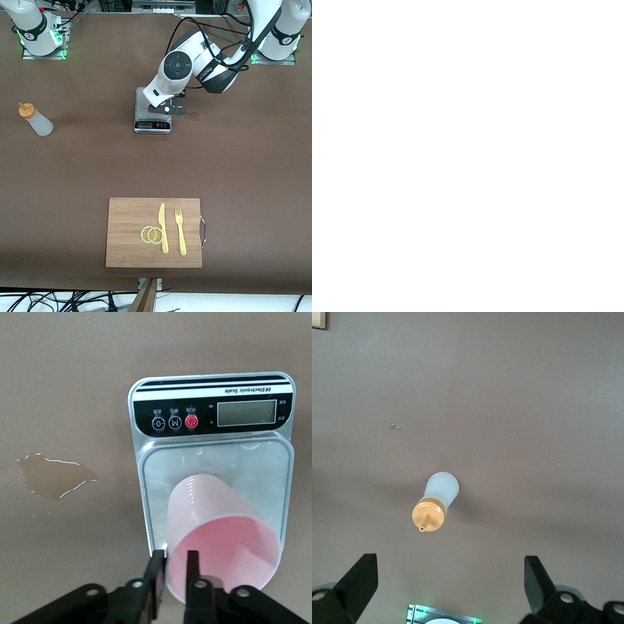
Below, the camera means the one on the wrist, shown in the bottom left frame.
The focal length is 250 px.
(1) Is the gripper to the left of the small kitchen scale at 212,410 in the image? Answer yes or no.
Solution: Yes.
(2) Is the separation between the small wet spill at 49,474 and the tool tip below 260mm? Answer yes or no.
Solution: Yes.
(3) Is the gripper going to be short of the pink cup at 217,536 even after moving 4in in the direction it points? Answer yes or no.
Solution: No.
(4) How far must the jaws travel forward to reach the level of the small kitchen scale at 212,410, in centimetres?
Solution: 7cm or so.
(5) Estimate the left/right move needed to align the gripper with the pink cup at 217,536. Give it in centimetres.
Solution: Just about 3cm right.
